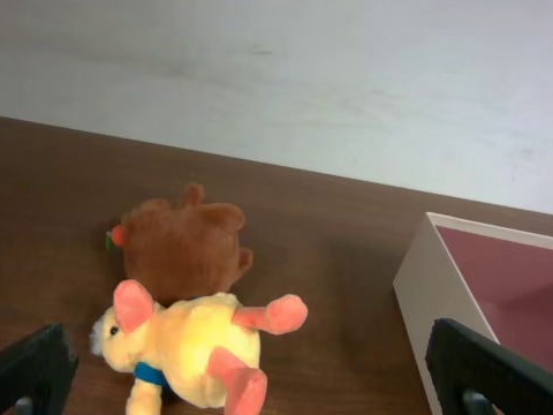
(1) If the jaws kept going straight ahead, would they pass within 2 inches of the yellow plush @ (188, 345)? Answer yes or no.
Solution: No
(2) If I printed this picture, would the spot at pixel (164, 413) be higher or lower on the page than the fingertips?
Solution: Lower
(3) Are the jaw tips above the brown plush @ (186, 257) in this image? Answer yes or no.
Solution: No
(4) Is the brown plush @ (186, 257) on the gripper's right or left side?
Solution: Left
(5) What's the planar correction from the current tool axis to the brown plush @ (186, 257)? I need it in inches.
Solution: Left by 2.1 inches and down by 3.5 inches
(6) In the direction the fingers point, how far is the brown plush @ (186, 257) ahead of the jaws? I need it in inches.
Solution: 6.8 inches
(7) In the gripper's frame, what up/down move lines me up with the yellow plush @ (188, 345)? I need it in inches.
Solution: Down by 3.8 inches
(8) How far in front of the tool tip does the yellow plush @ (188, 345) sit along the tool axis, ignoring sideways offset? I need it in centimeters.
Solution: 9.1 centimeters
